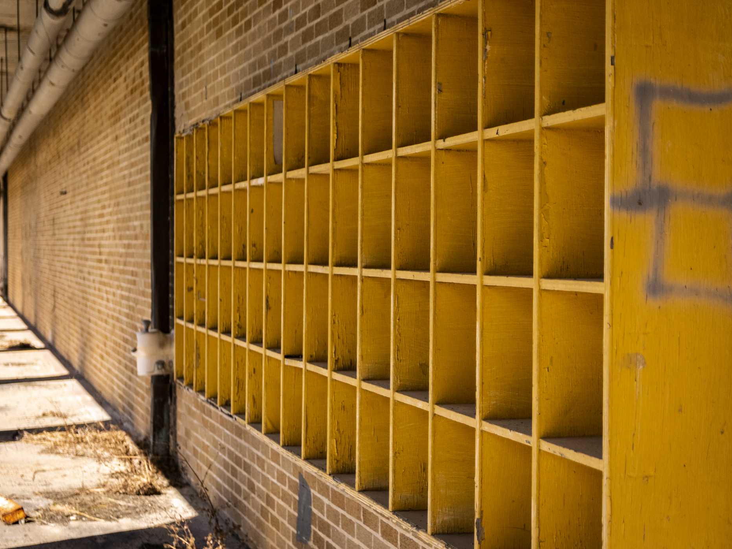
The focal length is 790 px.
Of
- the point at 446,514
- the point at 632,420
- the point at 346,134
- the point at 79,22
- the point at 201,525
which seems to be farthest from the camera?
the point at 79,22

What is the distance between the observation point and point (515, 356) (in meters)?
2.50

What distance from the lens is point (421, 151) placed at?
2793mm

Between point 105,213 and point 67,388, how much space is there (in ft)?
8.15

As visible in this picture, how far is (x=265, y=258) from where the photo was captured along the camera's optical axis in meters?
4.18

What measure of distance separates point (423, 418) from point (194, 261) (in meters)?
2.82

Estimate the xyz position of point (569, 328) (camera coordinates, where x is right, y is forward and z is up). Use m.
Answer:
(0.58, 2.25, -0.15)

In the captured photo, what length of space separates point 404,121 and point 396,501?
1440 millimetres

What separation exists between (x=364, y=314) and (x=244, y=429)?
75.6 inches

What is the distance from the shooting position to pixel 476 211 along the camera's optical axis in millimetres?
2755

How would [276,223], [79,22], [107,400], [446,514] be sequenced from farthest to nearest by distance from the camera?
[107,400] > [79,22] > [276,223] > [446,514]

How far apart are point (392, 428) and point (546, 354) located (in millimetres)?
933

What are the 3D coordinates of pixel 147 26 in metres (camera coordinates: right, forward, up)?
(-1.87, 6.78, 2.12)

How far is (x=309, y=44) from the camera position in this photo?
13.1 feet

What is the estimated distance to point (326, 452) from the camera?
3737 millimetres

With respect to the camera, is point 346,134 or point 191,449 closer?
point 346,134

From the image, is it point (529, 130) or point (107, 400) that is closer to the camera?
point (529, 130)

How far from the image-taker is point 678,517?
1991 millimetres

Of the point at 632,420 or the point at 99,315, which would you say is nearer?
the point at 632,420

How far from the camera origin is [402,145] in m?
2.98

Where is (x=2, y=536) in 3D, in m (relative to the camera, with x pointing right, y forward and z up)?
(-2.17, 4.73, -1.56)

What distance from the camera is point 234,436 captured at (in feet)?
16.4

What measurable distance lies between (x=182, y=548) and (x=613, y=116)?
371cm
